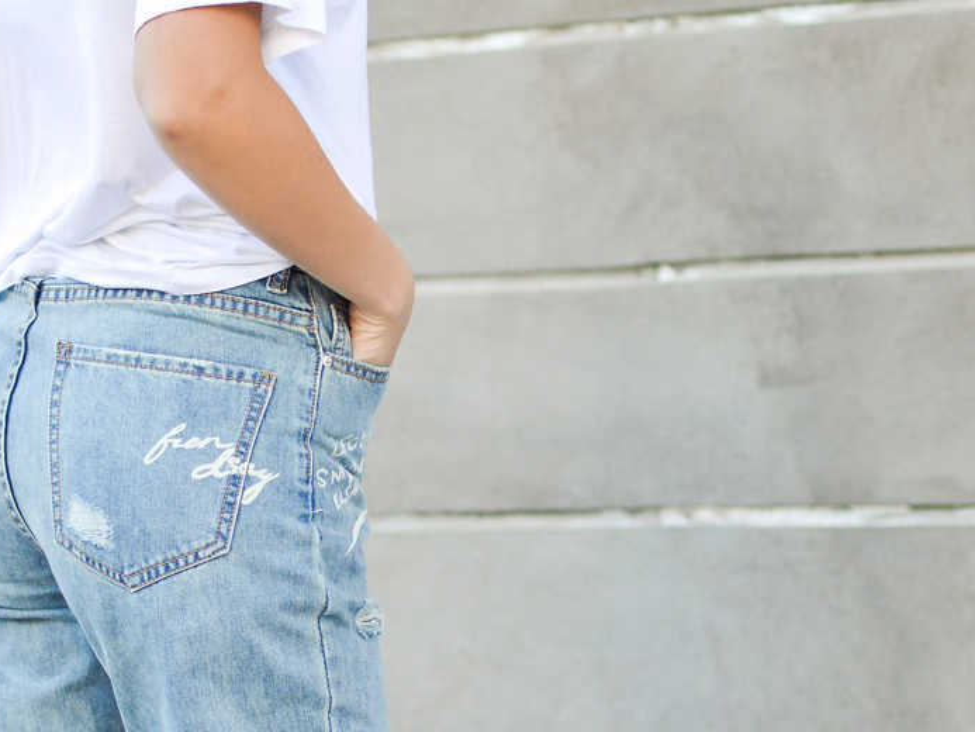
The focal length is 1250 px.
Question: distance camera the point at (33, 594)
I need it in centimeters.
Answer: 98.3

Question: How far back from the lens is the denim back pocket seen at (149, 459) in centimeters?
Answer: 87.6

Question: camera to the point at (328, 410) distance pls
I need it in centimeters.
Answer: 93.0

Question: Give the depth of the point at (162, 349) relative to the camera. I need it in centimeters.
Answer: 89.5

